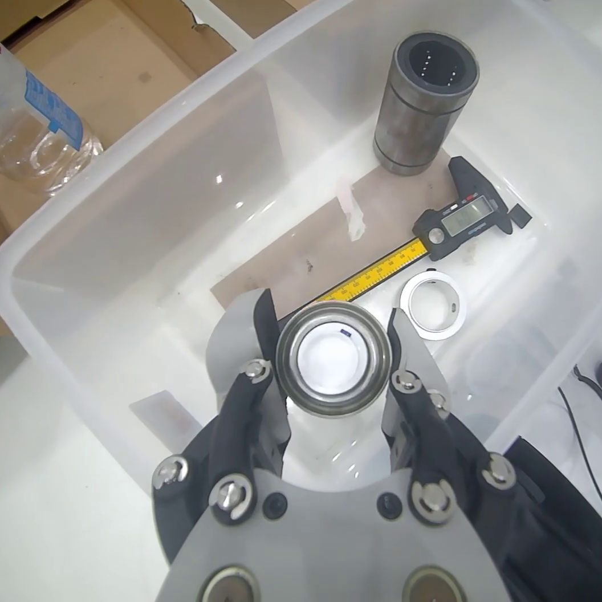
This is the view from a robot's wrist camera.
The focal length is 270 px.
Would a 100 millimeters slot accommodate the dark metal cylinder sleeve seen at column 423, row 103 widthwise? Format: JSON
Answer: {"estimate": true}
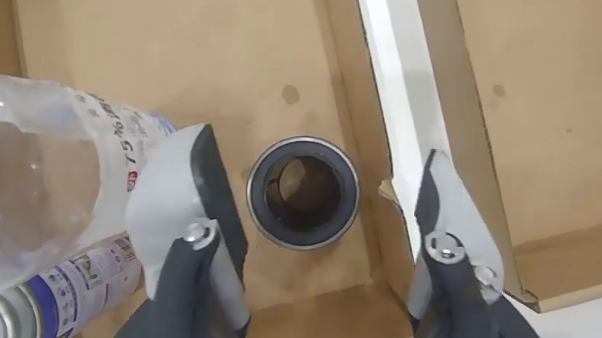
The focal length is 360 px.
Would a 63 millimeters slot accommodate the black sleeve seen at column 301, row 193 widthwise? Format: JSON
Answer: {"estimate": true}
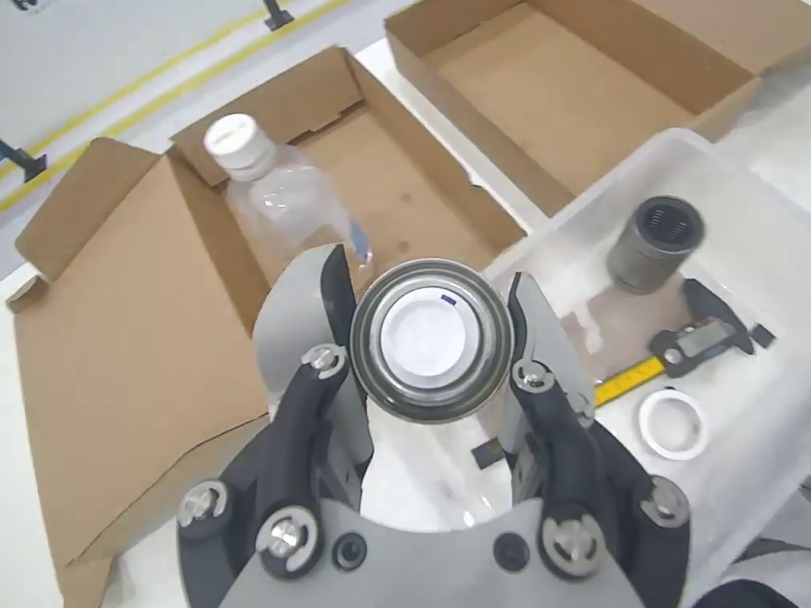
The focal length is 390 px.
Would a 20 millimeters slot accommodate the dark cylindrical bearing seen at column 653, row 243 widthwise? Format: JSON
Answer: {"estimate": false}
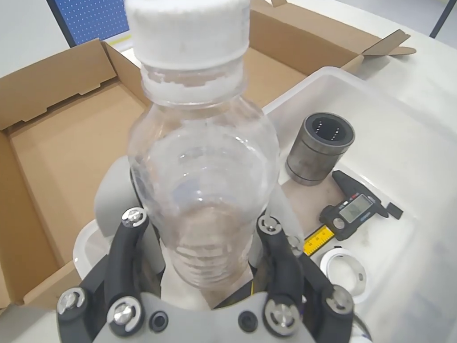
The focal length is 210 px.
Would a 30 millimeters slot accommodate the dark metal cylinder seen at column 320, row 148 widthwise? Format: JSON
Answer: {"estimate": false}
